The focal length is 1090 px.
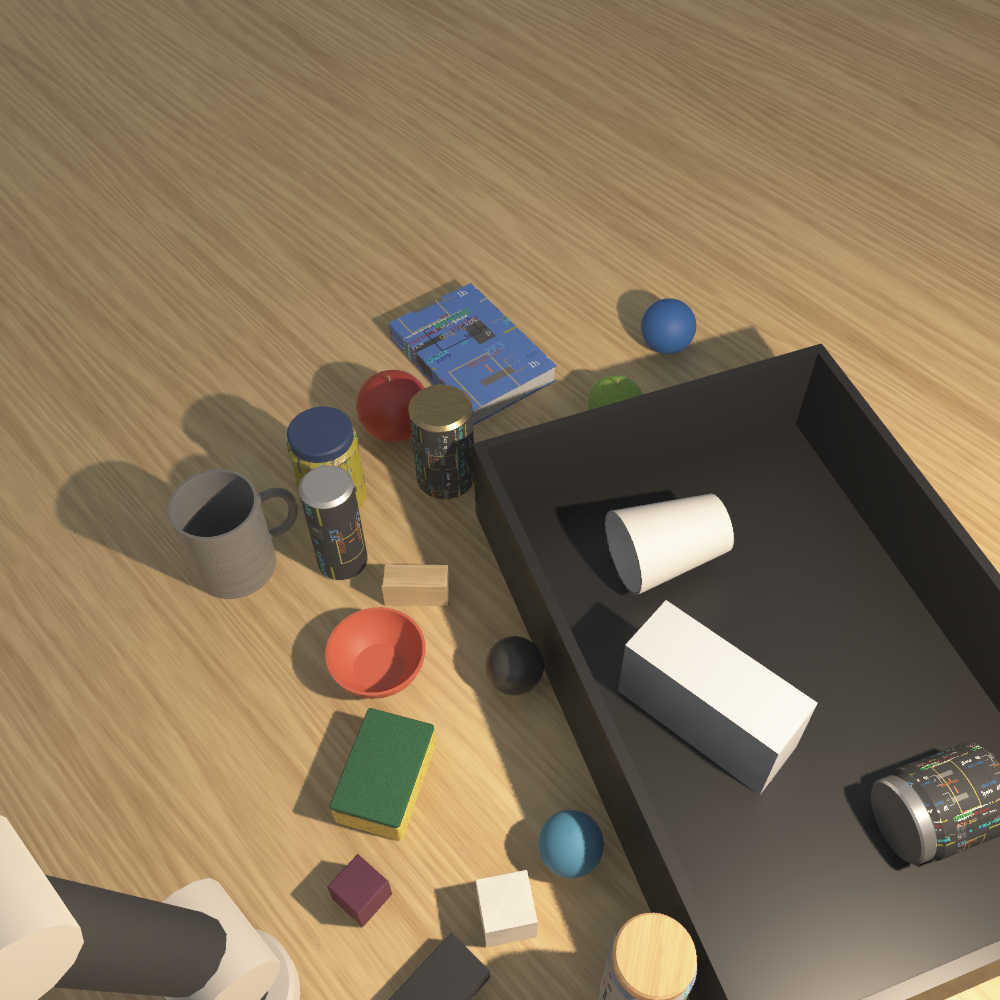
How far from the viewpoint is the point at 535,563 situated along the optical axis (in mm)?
1009

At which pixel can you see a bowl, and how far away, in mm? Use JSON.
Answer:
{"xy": [375, 652], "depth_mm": 1086}

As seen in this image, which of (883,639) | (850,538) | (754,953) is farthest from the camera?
(850,538)

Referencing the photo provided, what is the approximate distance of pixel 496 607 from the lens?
112.1 cm

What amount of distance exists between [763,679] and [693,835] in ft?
0.50

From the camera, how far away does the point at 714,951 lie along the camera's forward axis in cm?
80.0

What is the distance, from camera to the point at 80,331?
1.37 metres

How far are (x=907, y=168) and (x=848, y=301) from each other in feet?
1.00

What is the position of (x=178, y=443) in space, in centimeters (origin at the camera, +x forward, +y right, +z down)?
(126.0, -37.2, -6.5)

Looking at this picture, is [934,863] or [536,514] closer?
[934,863]

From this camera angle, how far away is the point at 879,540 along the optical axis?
3.801 feet

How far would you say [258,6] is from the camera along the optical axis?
72.60 inches

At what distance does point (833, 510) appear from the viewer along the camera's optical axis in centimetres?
118.6

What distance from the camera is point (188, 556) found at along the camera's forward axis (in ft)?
3.57

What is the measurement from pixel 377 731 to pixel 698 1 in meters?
1.42

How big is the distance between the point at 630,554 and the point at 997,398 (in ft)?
1.66

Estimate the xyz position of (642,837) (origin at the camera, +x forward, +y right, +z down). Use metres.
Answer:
(0.886, 0.116, 0.275)

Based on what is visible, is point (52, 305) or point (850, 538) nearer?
point (850, 538)
